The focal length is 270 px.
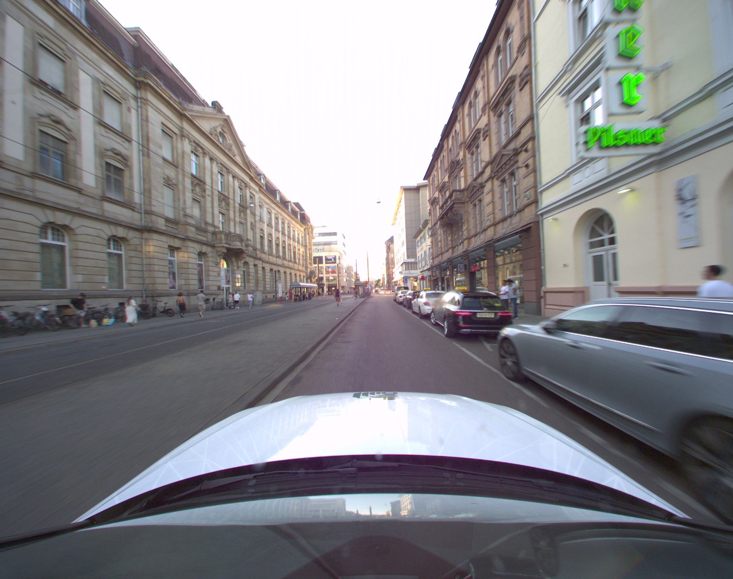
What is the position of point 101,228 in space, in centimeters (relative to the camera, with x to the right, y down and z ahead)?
(-1668, -365, 1696)

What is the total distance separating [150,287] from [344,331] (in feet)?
58.6

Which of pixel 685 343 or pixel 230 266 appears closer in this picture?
pixel 685 343

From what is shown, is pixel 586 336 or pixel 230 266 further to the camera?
pixel 230 266

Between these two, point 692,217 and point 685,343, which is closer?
point 685,343

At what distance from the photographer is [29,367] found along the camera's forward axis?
241 inches

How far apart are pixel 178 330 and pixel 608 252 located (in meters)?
16.9

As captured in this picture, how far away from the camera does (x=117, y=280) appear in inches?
739

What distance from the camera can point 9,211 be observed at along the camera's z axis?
498 inches

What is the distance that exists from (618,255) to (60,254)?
84.9 feet

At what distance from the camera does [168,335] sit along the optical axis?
34.5 ft

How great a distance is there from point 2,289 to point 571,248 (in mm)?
24085

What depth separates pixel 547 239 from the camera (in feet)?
37.7

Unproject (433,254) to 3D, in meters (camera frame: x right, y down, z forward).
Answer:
(7.65, -4.07, 33.96)

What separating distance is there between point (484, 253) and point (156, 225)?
933 inches

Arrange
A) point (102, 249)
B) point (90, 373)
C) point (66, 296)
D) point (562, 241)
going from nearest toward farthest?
point (90, 373)
point (562, 241)
point (66, 296)
point (102, 249)

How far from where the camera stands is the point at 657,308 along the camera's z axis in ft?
8.18

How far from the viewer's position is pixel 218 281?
27.7m

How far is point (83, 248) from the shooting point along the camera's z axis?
15.9 metres

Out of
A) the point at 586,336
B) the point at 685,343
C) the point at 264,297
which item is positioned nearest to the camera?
the point at 685,343

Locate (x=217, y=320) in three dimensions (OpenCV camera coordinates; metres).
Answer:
(-9.48, 1.97, 16.88)

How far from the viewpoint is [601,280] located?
9496mm

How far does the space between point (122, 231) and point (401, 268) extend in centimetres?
5551
